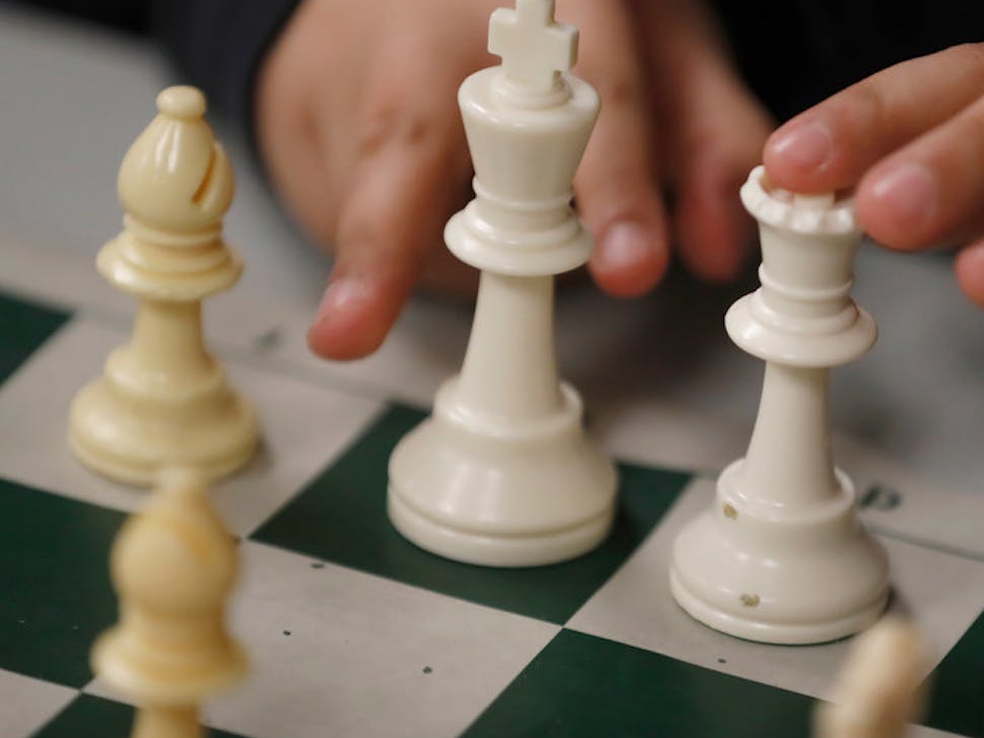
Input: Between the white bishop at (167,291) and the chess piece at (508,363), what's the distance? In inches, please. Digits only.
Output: 2.3
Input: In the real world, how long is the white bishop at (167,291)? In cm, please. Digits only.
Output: 6.7
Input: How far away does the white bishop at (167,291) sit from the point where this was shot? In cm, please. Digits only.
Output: 40.3
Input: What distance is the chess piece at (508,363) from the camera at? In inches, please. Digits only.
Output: 15.9
